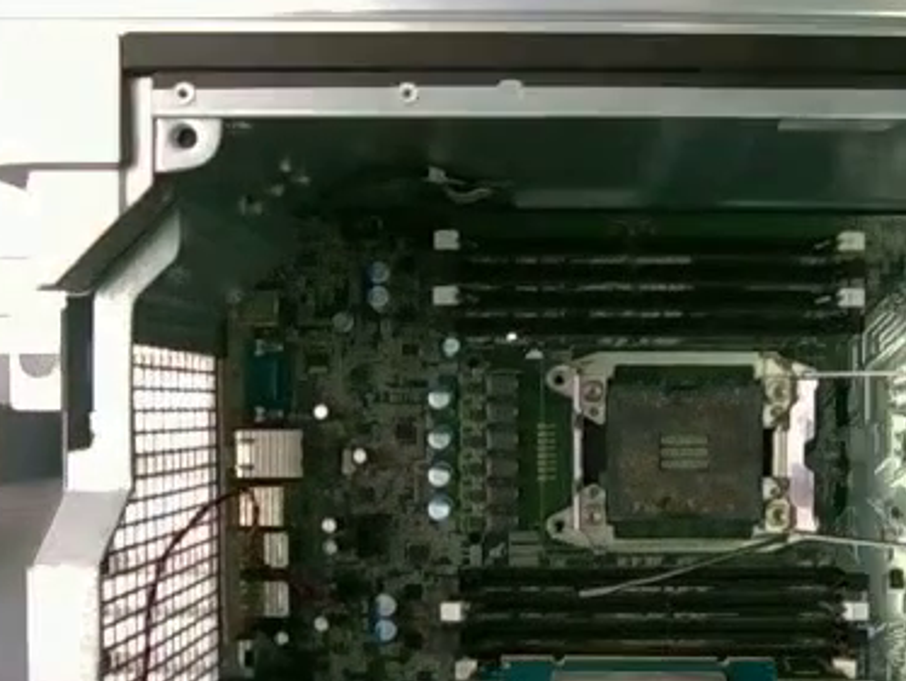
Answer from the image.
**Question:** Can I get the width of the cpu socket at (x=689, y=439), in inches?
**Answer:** roughly 3.4 in

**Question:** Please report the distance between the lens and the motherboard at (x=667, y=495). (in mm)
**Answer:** roughly 365 mm

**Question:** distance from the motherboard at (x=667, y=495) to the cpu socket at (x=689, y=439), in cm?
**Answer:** roughly 2.3 cm

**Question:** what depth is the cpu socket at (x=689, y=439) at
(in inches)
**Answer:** roughly 14.4 in

